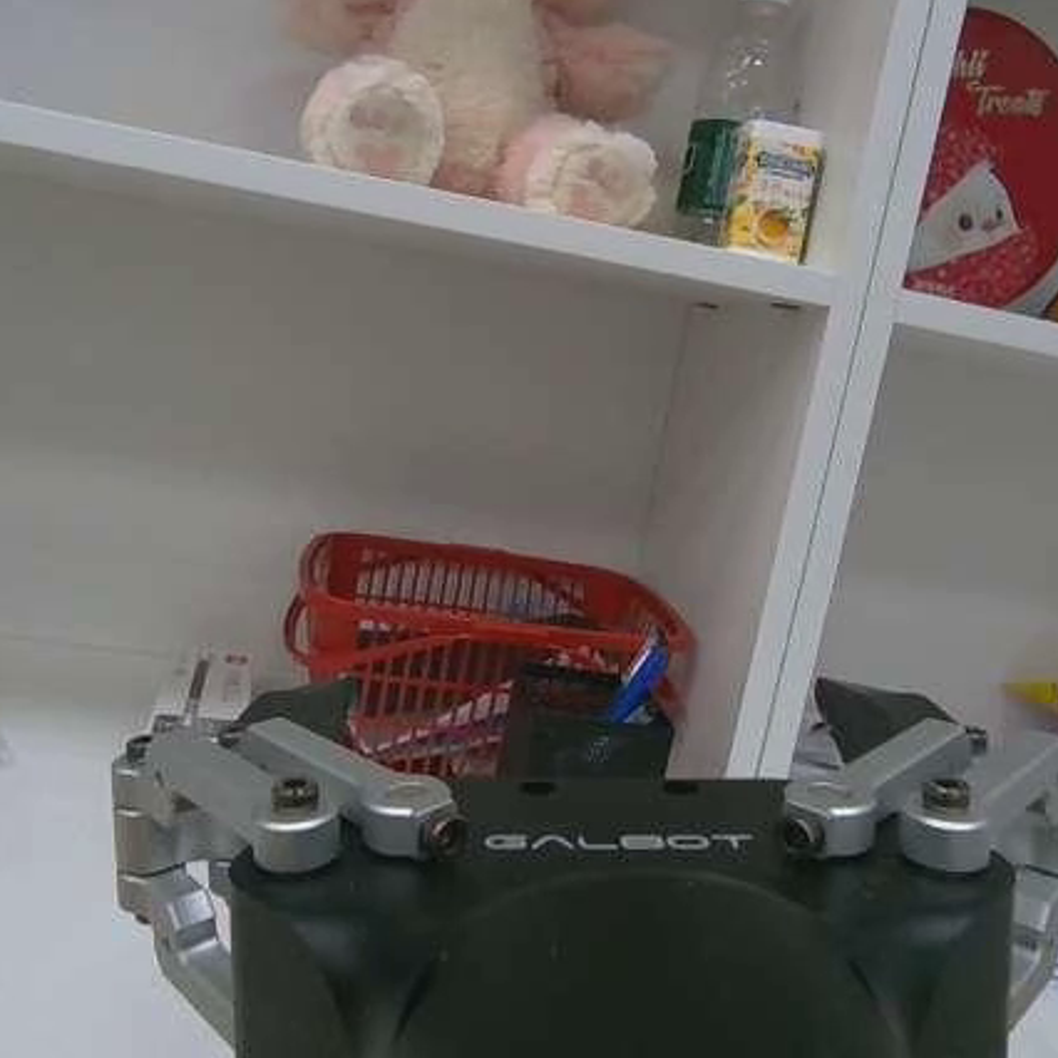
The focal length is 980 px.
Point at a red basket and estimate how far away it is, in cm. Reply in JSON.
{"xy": [435, 624], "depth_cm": 55.7}
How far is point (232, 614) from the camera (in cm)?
72.8
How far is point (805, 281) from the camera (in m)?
0.51
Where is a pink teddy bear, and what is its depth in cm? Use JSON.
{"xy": [475, 90], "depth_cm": 56.1}
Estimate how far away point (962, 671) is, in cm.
84.2
